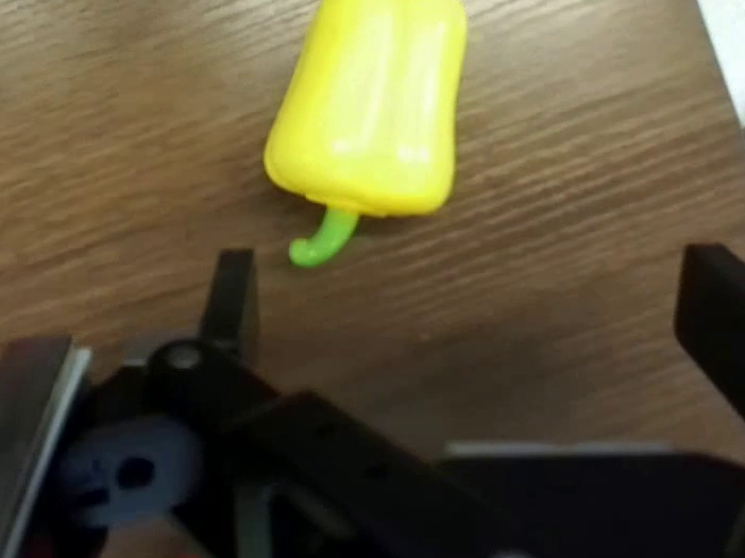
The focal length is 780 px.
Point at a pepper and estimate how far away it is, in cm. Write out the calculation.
Position in the image: (370, 98)
Edges: (278, 115), (454, 130)
Apparent span = sqrt((454 - 278)**2 + (130 - 115)**2) = 177 px
True span ~ 4.6 cm
Depth = focal length * true span / apparent span = 780 * 4.6 / 177 = 20.3 cm
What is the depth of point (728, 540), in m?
0.075
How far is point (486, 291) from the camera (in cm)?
23.3
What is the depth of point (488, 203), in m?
0.232
